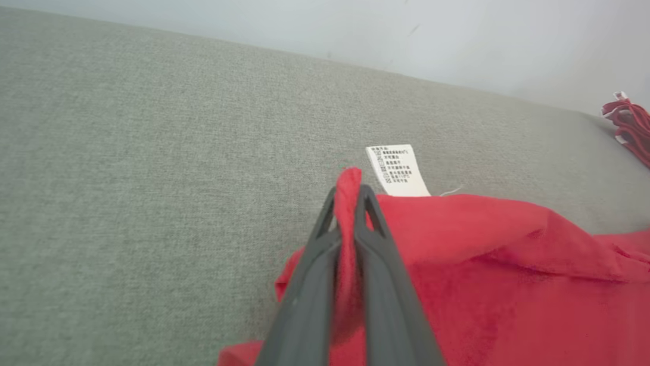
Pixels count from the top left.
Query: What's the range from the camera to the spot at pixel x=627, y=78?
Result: Close to 590mm.
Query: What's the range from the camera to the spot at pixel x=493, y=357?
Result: Close to 131mm.
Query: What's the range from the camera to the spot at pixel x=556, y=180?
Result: Close to 258mm.
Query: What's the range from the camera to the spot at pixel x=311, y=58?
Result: Close to 302mm.
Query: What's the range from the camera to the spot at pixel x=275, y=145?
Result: Close to 195mm.
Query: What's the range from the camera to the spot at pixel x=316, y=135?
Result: Close to 211mm.
